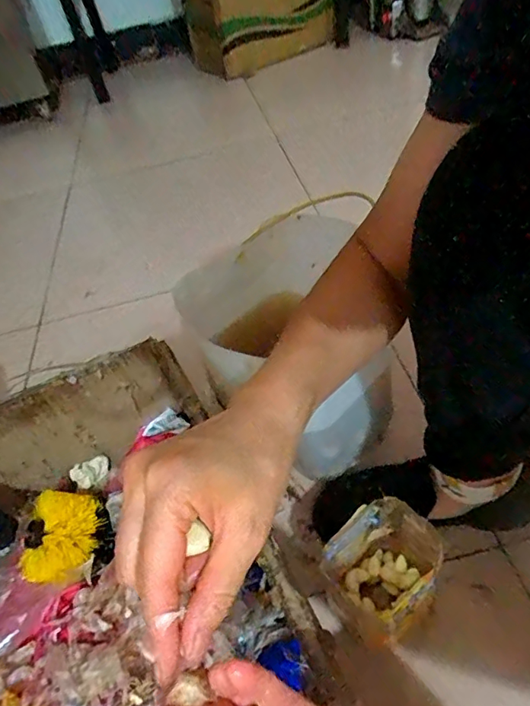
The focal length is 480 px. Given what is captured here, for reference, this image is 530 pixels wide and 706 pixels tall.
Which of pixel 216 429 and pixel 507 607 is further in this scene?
pixel 507 607

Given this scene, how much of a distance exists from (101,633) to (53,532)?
10.9cm

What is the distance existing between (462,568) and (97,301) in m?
0.838

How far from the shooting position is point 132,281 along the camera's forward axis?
91.1 centimetres

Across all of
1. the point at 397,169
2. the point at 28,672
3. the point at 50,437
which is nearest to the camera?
the point at 397,169

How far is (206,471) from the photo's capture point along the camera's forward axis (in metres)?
0.217

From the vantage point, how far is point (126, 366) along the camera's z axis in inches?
20.50

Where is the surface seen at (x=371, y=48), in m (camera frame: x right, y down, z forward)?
(0.094, -0.271, 0.429)

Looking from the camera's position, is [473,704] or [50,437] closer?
[473,704]

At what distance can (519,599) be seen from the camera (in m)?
0.488

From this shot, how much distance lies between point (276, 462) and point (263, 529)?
0.105 ft

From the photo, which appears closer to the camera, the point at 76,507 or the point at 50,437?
the point at 76,507

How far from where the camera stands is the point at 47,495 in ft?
1.634

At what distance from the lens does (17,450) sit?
0.531 metres

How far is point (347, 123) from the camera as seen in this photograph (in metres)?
0.467

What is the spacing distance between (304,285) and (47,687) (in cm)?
49.9

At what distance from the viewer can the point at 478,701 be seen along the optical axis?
44.0 cm

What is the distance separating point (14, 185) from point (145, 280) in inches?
10.80

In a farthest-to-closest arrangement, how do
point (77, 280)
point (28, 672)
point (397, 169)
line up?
point (77, 280) → point (28, 672) → point (397, 169)

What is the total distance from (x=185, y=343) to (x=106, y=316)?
0.261m

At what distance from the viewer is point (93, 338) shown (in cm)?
99.9

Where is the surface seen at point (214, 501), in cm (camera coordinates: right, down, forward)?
(-2.3, 6.7, 21.6)

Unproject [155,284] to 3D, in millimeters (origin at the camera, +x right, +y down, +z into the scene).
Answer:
(-206, -128, 908)
